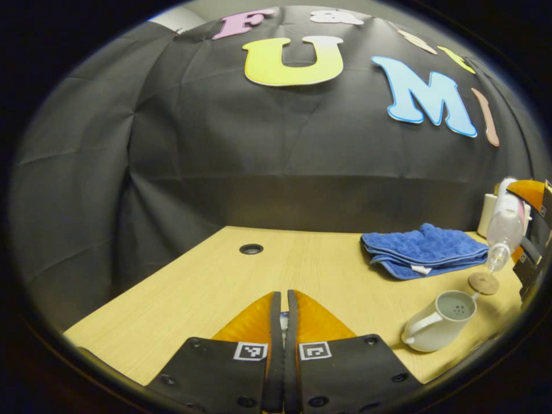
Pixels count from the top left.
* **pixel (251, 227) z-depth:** 580 millimeters
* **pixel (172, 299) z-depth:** 229 millimeters
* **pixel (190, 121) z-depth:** 494 millimeters
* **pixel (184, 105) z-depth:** 479 millimeters
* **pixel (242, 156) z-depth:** 509 millimeters
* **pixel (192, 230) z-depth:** 618 millimeters
